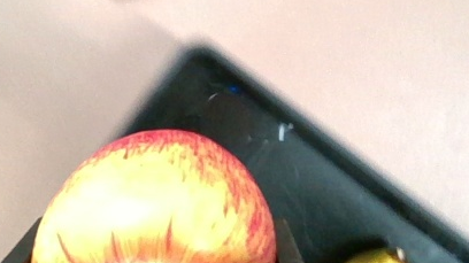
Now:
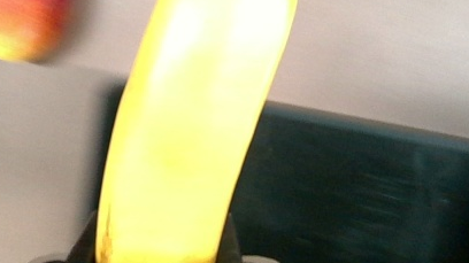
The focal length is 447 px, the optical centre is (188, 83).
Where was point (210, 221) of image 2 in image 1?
moved
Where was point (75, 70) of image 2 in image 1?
[136, 15]
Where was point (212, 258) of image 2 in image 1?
moved
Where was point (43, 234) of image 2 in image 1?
[25, 166]
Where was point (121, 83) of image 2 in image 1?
[176, 48]
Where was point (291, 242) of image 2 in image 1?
out of view
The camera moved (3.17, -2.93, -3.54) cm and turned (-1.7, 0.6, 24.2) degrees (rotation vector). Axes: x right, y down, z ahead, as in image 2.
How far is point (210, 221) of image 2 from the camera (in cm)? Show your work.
In image 1: it moved, so can't triangulate
Depth ≈ 12.2 cm
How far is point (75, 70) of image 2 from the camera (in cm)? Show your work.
In image 1: (136, 15)
Lens distortion: small
Corrected for the turn = (136, 15) rotated by (1.7, -0.6, -24.2) degrees = (105, 30)
Shift in y = 30 - 70 = -40 px
Pixels from centre = 30 - 83 = -53 px
Depth = (focal length * move down - pixels from centre * move ahead) / shift = (447 * (-2.93) - (-53) * (-3.54)) / (-40) = (-1309.71 - 187.62) / (-40) = -1497.33 / (-40) = 37.4 cm
